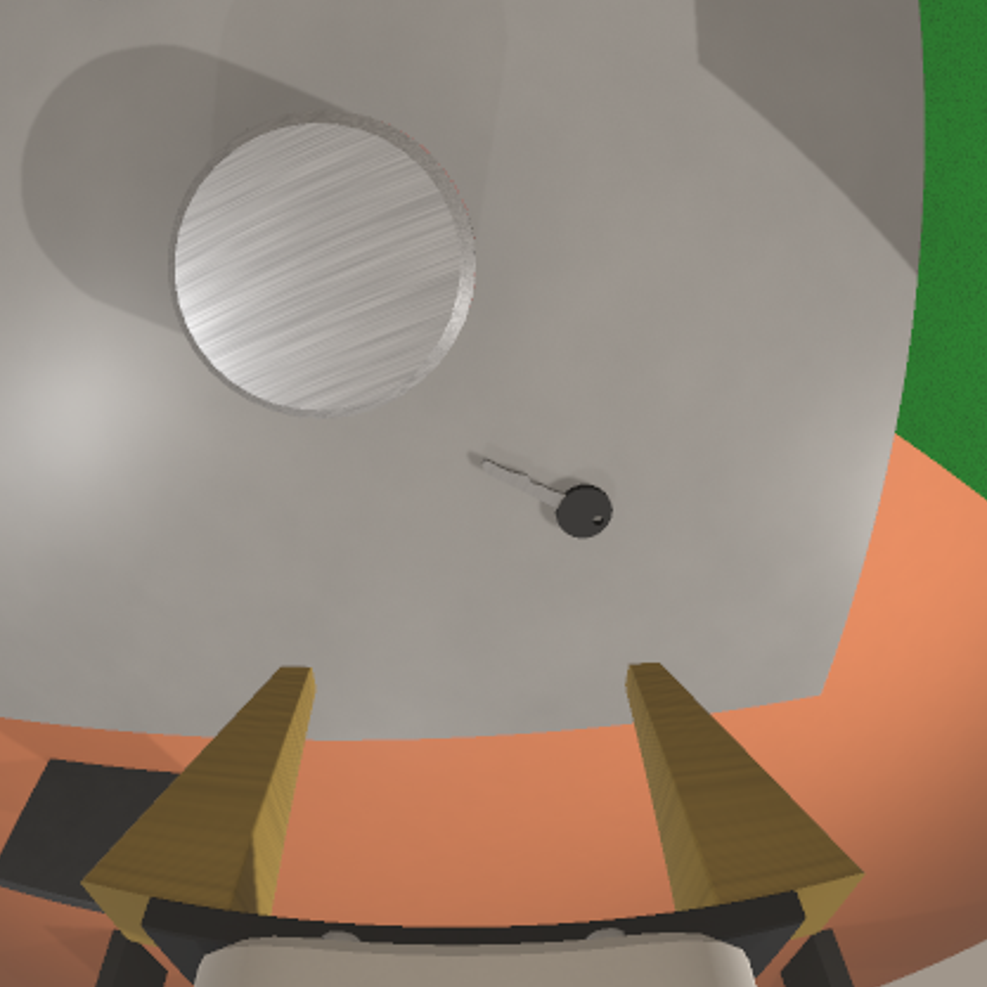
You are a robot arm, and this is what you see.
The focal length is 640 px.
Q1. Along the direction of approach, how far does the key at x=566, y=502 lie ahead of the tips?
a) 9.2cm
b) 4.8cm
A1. a)

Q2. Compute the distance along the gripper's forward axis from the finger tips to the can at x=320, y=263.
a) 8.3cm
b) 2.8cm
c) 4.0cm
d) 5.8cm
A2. d)

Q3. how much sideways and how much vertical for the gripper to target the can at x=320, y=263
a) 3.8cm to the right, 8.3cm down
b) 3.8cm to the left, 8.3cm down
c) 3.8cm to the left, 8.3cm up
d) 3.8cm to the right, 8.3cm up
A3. c)

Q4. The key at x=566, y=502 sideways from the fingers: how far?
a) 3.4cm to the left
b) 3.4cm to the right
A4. b)

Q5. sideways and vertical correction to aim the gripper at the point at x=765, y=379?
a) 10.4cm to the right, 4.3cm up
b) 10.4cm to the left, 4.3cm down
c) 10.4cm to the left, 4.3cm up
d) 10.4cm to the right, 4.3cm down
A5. a)

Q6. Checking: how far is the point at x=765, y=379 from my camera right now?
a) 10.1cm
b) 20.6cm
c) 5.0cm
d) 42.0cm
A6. b)

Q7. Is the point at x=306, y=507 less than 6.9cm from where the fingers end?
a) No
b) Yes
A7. a)

